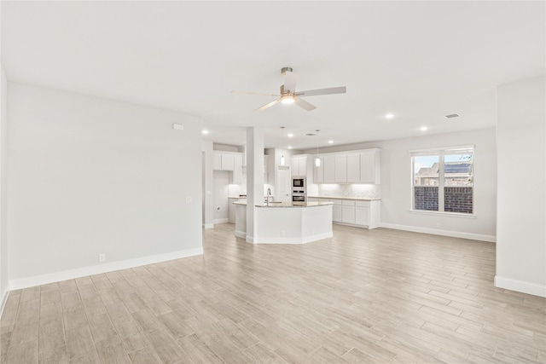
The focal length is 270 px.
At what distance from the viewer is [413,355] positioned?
228 cm

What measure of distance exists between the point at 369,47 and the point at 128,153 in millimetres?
3954

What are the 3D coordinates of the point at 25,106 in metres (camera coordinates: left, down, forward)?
(3.38, -1.04, 3.73)

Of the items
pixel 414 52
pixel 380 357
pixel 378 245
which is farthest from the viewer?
pixel 378 245

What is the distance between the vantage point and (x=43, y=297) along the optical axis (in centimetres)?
345

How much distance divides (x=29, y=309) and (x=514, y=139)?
252 inches

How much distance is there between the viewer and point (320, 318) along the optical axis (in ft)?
9.52

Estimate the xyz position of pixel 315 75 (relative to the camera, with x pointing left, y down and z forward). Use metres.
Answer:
(-0.52, -1.32, 3.39)

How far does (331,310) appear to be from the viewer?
3076 millimetres

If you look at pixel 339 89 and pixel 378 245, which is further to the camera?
pixel 378 245

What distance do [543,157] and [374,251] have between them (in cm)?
316

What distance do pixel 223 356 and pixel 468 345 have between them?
2154 millimetres

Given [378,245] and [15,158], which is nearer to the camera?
[15,158]

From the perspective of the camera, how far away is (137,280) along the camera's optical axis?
4000 mm

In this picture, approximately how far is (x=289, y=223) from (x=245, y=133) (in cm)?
273

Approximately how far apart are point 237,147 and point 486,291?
8.19m

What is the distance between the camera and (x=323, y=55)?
2.89 meters

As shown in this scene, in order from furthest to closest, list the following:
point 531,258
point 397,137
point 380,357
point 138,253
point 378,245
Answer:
1. point 397,137
2. point 378,245
3. point 138,253
4. point 531,258
5. point 380,357

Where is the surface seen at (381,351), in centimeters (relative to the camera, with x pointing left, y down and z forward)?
(-93, 144, 232)

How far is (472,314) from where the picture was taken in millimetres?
3000

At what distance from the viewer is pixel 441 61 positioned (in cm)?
304

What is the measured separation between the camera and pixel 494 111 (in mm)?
5156

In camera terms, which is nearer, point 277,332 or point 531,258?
point 277,332
